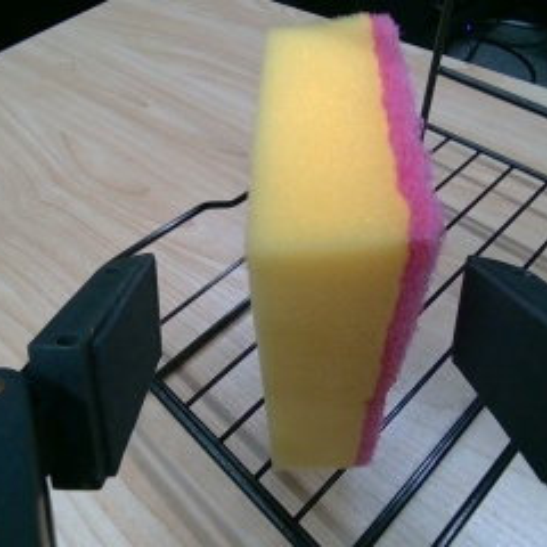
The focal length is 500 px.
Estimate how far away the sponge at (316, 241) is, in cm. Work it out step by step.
True span ≈ 2.8 cm
Edge pixels: (247, 241), (441, 241)
Span in pixels = 441 - 247 = 194 px
Depth = focal length * true span / span in pixels = 500 * 2.8 / 194 = 7.2 cm
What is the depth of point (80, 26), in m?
0.45
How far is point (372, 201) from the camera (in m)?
0.07
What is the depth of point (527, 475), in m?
0.18
